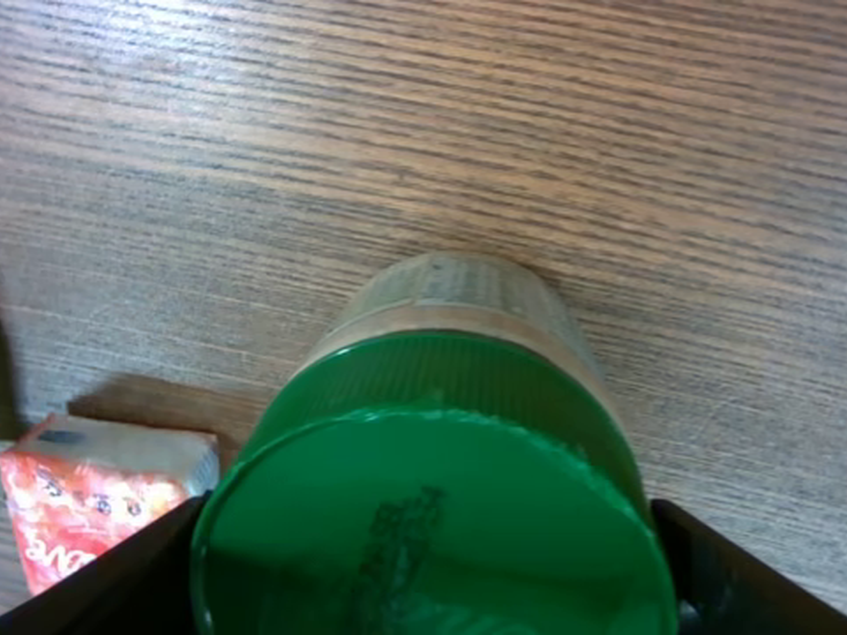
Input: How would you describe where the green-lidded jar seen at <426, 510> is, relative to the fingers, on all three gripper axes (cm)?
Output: 0.0 cm left, then 2.2 cm up, then 2.0 cm back.
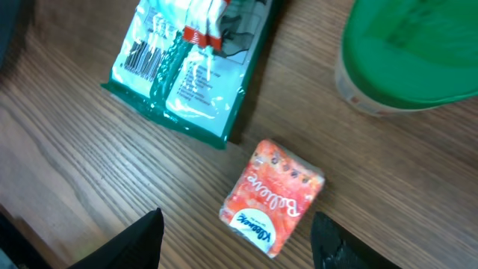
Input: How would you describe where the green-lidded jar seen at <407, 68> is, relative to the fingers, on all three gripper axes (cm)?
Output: 7.0 cm right, then 5.5 cm up, then 2.9 cm forward.
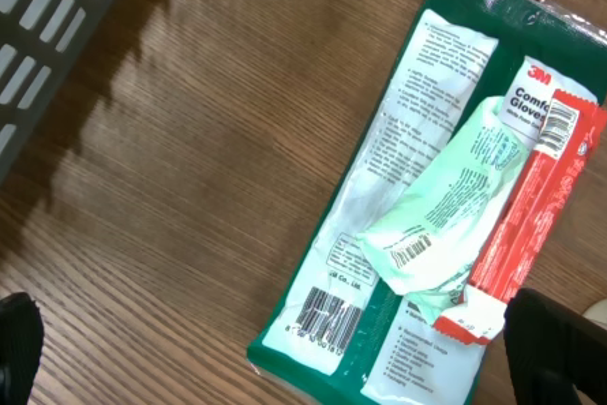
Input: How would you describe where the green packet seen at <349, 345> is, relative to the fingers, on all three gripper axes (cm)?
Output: 4.6 cm right, then 14.8 cm down, then 12.2 cm forward.
